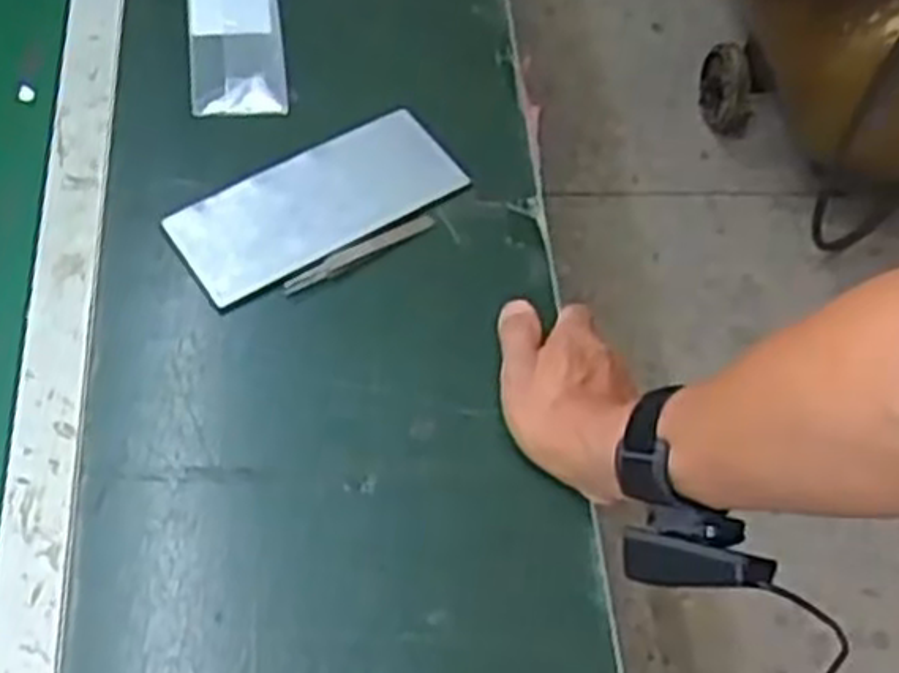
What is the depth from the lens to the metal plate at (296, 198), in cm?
76.4
